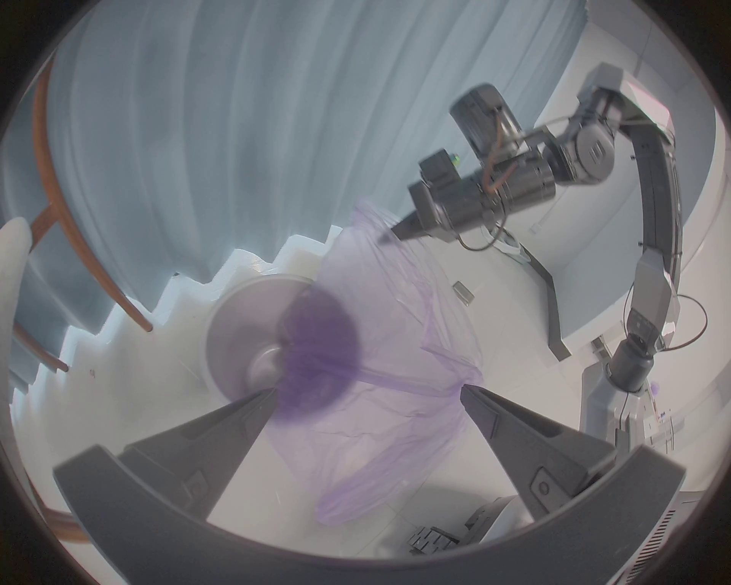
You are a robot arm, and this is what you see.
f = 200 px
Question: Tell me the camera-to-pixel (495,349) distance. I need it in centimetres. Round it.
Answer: approximately 73 cm

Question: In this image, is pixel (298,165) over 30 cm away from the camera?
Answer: yep

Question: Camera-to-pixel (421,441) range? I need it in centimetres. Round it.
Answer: approximately 40 cm

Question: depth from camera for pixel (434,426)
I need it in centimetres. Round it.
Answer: approximately 43 cm

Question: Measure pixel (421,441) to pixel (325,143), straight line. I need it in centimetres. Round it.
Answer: approximately 81 cm

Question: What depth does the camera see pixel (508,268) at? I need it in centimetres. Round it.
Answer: approximately 133 cm

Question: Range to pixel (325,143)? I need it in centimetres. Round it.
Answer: approximately 45 cm

